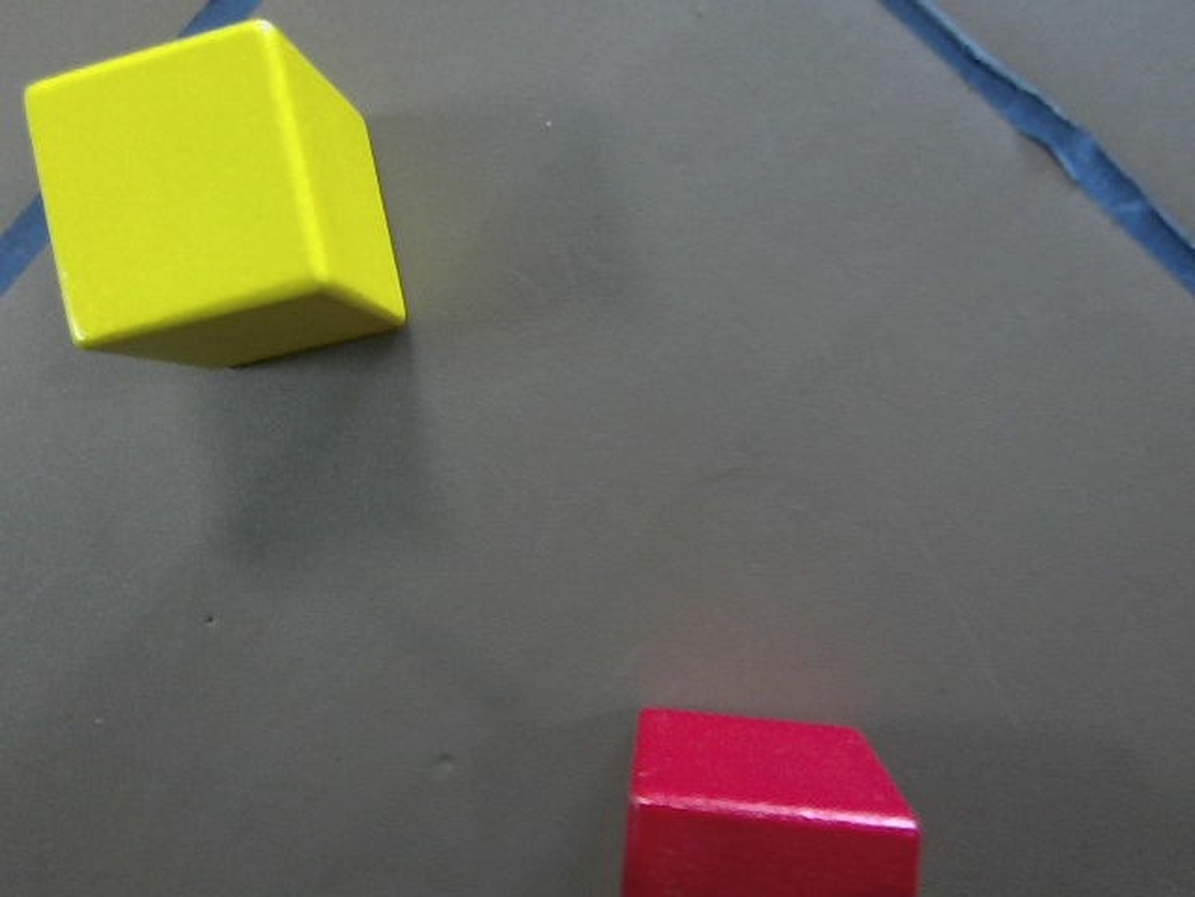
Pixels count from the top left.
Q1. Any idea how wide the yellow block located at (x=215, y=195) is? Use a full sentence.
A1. The yellow block located at (x=215, y=195) is roughly 6.7 cm across.

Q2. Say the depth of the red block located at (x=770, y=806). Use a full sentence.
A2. In camera coordinates, the red block located at (x=770, y=806) has a depth of 14.8 cm.

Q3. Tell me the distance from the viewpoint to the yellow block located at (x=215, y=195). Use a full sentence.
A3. From the look of it, the yellow block located at (x=215, y=195) is 15.1 cm from the camera.

